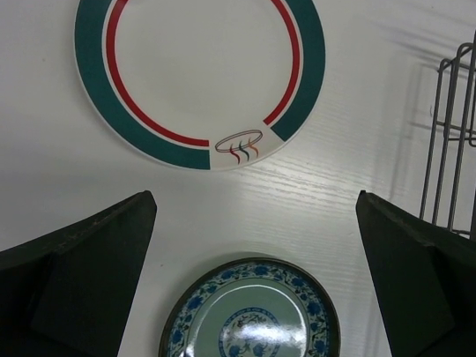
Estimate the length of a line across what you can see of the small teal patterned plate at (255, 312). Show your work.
Physical size ≈ 13.9 cm
Edges: (171, 312), (335, 312)
Size in pixels = 335 − 171 = 164 px
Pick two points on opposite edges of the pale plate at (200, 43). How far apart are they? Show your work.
Physical size ≈ 20.3 cm
Edges: (76, 56), (324, 56)
Size in pixels = 324 − 76 = 248 px
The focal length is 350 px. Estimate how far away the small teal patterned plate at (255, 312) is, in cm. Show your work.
Depth = focal length × physical size ÷ size in pixels = 350 × 13.9 ÷ 164 = 29.7 cm
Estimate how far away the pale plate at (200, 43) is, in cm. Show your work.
Depth = focal length × physical size ÷ size in pixels = 350 × 20.3 ÷ 248 = 28.6 cm
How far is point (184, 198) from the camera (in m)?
0.28
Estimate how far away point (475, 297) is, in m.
0.07
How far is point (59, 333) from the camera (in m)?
0.08
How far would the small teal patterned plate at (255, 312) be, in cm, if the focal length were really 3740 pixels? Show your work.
Depth = focal length × physical size ÷ size in pixels = 3740 × 13.9 ÷ 164 = 317.0 cm
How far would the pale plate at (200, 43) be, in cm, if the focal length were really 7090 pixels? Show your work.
Depth = focal length × physical size ÷ size in pixels = 7090 × 20.3 ÷ 248 = 580.4 cm
